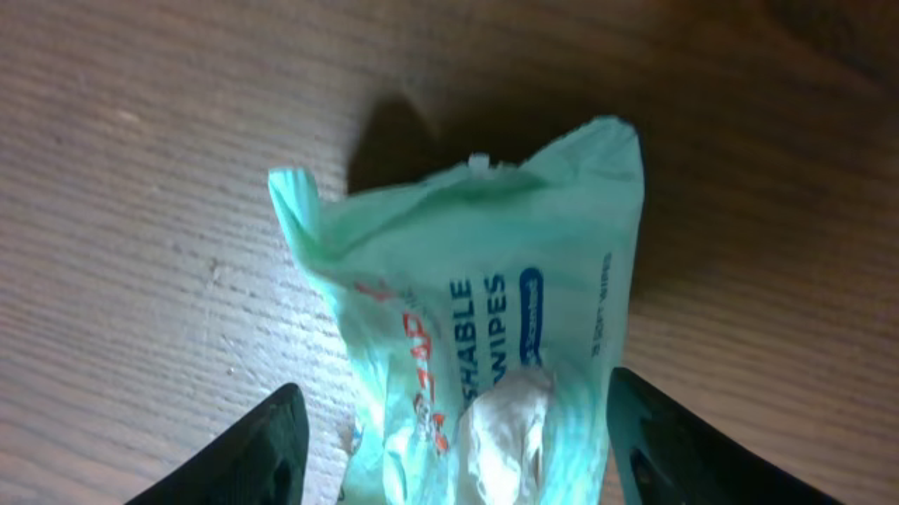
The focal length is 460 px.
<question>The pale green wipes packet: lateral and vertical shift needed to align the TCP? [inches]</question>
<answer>Shift it 0.2 inches right and 1.3 inches up.</answer>
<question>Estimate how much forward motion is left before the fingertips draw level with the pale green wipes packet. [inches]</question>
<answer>About 0.3 inches.</answer>
